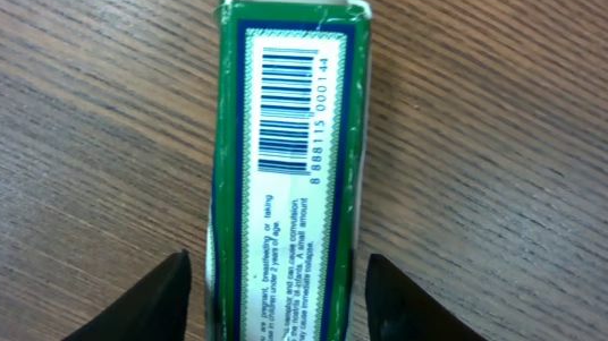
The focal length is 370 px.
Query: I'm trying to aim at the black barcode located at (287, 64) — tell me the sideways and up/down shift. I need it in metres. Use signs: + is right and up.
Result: 0.002, 0.055
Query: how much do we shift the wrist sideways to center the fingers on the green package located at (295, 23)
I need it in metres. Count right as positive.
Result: 0.003
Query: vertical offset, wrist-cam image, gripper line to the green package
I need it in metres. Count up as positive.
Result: 0.062
